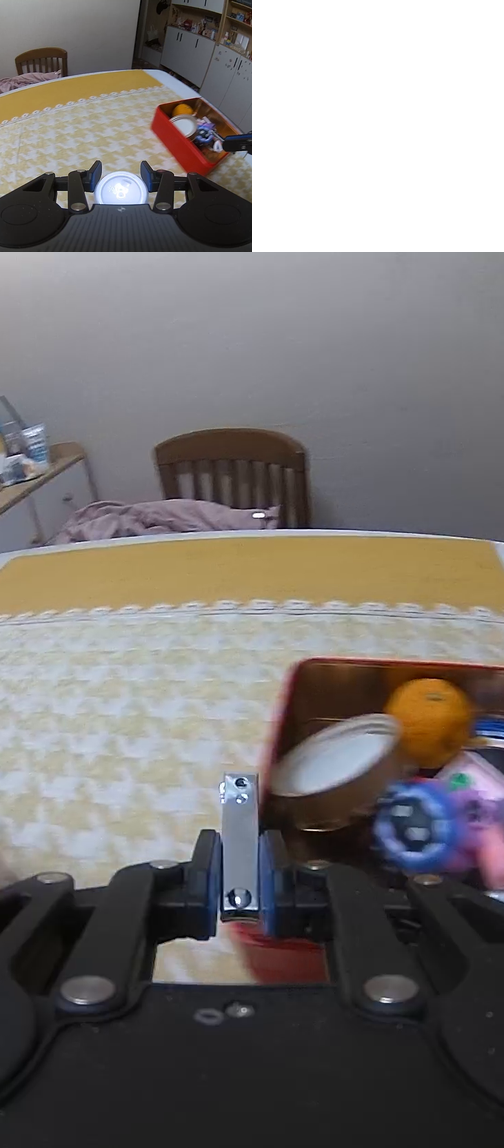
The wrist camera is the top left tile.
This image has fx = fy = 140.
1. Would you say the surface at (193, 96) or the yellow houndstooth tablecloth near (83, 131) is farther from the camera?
the surface at (193, 96)
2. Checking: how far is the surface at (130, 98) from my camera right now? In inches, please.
17.8 in
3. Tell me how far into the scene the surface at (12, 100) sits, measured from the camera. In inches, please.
15.2 in
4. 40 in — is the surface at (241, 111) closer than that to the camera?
nope
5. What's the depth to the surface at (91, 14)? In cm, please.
88.9 cm
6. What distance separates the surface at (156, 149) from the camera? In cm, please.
31.6 cm
